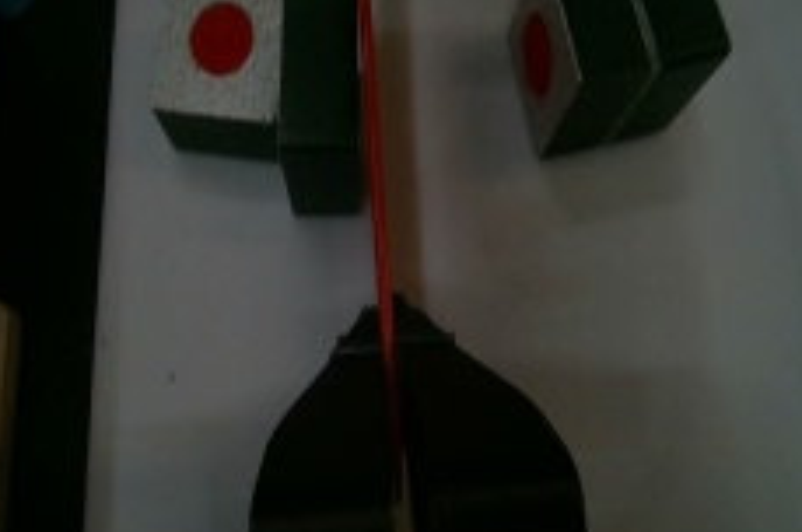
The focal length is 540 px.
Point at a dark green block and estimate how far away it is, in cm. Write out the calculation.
Location: (320, 127)
Edges: (281, 101), (358, 101)
Apparent size = 358 − 281 = 77 px
Physical size ≈ 1.8 cm
Distance from the camera = focal length × physical size ÷ apparent size = 540 × 1.8 ÷ 77 = 12.6 cm
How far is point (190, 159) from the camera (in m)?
0.151
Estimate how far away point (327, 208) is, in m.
0.146
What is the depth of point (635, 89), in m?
0.131
